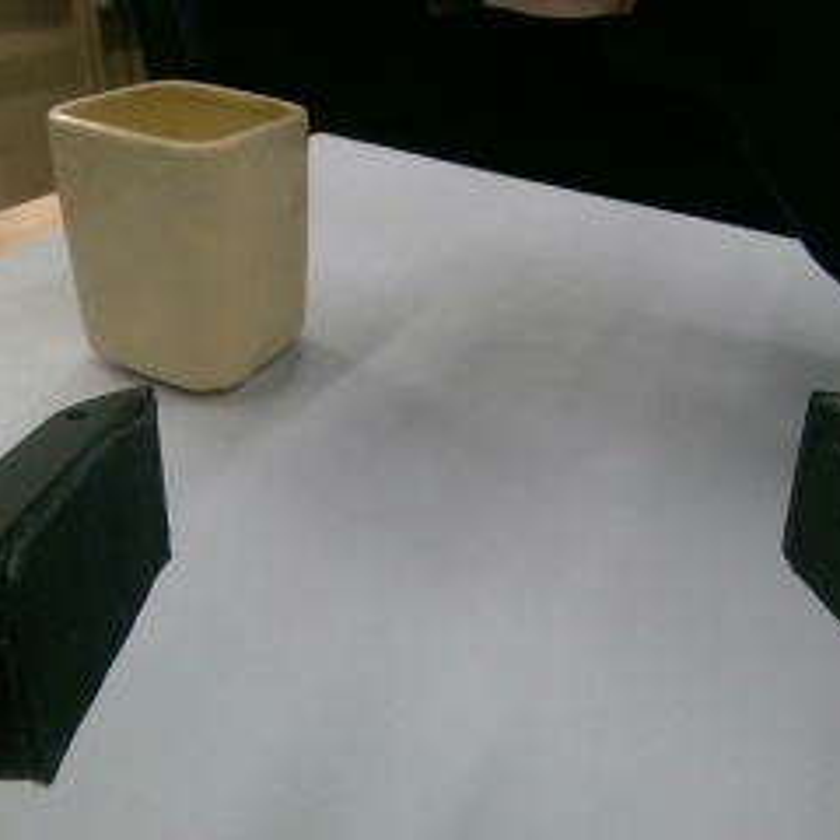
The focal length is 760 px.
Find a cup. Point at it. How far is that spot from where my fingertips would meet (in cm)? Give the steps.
Where the fingertips would meet: at (463, 470), depth: about 11.4 cm
Cup: at (180, 152), depth: about 26.9 cm
Ahead = object depth - fingertip depth = 26.9 - 11.4 = 15.5 cm
Right of the fingertips: about -8.7 cm
Down from the fingertips: about -10.2 cm
Straight-line distance = sqrt(ahead^2 + right^2 + down^2) = sqrt(15.5^2 + (-8.7)^2 + (-10.2)^2) = 20.5 cm
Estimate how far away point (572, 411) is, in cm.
34.8
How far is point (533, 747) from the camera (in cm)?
21.1
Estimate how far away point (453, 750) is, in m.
0.209
